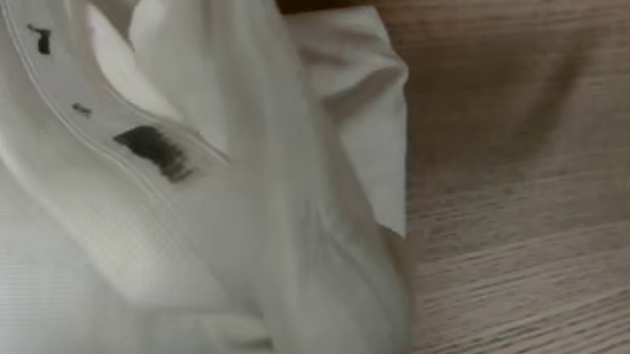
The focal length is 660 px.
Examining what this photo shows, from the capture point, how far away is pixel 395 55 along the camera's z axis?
0.721 feet

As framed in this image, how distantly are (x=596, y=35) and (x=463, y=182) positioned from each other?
80 mm

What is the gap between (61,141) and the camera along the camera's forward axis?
0.587 ft

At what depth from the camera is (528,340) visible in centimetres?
27.3

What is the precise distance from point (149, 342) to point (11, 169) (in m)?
0.063

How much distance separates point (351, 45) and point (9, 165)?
10.8 cm

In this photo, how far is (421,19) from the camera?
0.224m

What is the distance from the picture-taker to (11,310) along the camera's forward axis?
177 mm

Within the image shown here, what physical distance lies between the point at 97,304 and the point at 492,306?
0.153 meters

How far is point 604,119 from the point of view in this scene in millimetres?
264

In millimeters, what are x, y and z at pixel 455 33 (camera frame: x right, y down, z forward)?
(50, -51, 230)

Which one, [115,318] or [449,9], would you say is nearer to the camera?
[115,318]

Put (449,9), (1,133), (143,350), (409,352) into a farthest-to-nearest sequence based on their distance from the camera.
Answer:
(409,352)
(449,9)
(143,350)
(1,133)

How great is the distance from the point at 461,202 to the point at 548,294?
6.4 centimetres

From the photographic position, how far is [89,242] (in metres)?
0.184

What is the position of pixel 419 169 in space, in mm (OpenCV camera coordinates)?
(38, -3, 236)

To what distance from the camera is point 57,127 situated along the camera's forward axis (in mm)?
178

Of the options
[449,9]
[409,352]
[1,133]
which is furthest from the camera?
[409,352]

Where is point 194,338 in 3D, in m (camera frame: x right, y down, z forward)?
(-0.037, 0.049, 0.200)

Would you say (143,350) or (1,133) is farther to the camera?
(143,350)

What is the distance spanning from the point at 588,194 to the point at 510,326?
64 millimetres

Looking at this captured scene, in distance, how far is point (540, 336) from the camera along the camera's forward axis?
0.903ft

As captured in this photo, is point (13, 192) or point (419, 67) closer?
point (13, 192)
